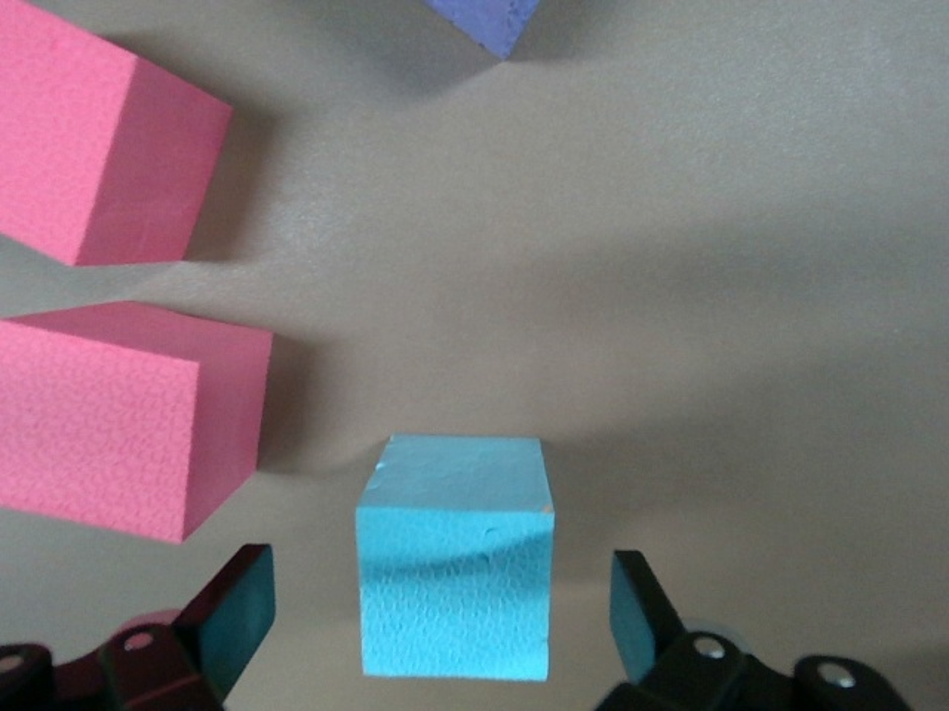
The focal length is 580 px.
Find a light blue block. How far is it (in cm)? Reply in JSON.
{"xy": [455, 556], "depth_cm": 17.0}
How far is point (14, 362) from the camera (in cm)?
16.5
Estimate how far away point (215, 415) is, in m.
0.182
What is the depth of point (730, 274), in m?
0.212
